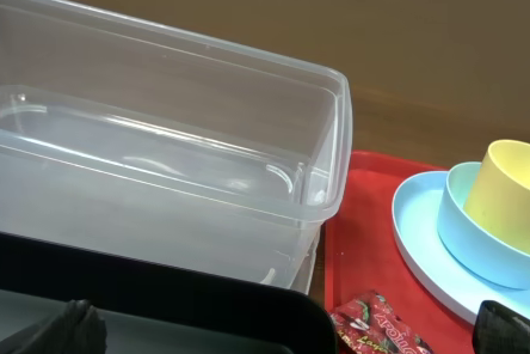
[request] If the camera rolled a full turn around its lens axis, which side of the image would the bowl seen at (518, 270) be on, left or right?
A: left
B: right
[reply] B: right
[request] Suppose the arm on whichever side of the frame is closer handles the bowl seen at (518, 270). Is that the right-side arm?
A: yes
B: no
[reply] A: yes
